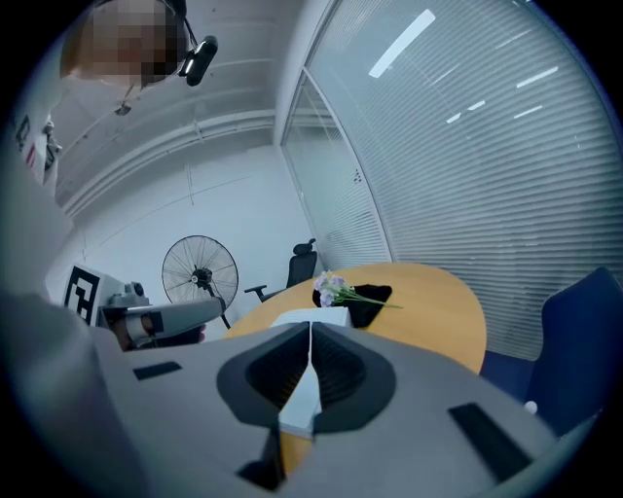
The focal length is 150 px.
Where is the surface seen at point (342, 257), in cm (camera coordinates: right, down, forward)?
(27.2, 7.6, 138.1)

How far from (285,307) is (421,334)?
58.4 centimetres

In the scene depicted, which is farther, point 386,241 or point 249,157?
point 249,157

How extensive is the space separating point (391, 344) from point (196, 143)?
8.074 feet

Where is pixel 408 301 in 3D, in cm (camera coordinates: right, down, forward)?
(30.0, 16.5, 40.3)

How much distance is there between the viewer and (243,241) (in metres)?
1.735

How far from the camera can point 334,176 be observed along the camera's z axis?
1.047 m

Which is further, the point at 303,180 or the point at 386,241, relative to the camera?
the point at 303,180

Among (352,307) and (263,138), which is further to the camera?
(263,138)

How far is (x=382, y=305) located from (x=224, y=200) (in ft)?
6.701

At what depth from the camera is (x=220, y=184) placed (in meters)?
1.677

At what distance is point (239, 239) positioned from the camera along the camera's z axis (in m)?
1.723

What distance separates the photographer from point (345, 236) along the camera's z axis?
121.5 cm

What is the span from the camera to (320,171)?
46.75 inches

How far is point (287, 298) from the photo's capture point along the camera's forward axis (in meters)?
0.826

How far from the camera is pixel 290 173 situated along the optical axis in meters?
1.786

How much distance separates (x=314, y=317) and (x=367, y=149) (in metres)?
0.856

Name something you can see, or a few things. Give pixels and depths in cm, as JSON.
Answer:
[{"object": "folder", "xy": [314, 316], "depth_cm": 41.2}]
